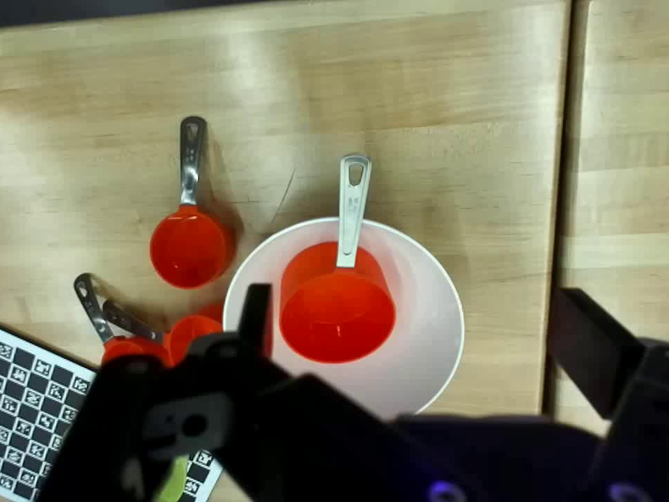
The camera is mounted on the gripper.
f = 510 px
- How far is the white bowl @ (x=424, y=334) from the larger red cup @ (x=338, y=314)?
A. 14.7 cm
B. 7.6 cm
- B
- how far away is the white bowl @ (x=424, y=334) from the camera in this shot
A. 40.7 cm
B. 21.1 cm
- A
- Which of the checkered board @ (x=6, y=411) and the larger red cup @ (x=338, y=314) is at the front, depth-wise?
A. the checkered board
B. the larger red cup
- B
- What distance is point (x=491, y=134) from the camera at?
A. 12.6 cm
B. 22.3 cm
C. 39.4 cm
D. 7.1 cm
- C
- What's the distance from my viewpoint to point (x=94, y=83)?
A. 26.7 cm
B. 40.3 cm
C. 91.7 cm
D. 60.8 cm
- B
- distance from point (x=383, y=94) to the checkered board @ (x=6, y=411)?
A. 19.1 cm
B. 12.1 cm
C. 30.1 cm
D. 47.4 cm
- D
- What's the distance to point (x=81, y=148) from the camera position?
A. 73.1 cm
B. 222.1 cm
C. 127.4 cm
D. 41.9 cm
- D
